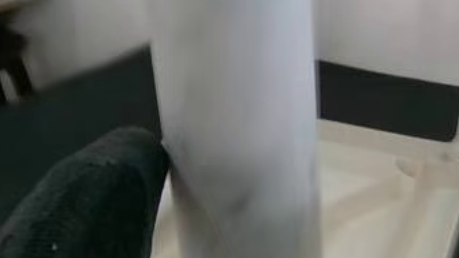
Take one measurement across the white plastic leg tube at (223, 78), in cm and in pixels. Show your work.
True span ~ 2.6 cm
Edges: (158, 81), (313, 75)
Apparent span = sqrt((313 - 158)**2 + (81 - 75)**2) = 155 px
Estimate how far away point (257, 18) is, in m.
0.084
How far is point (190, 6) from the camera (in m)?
0.084
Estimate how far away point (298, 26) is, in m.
0.090
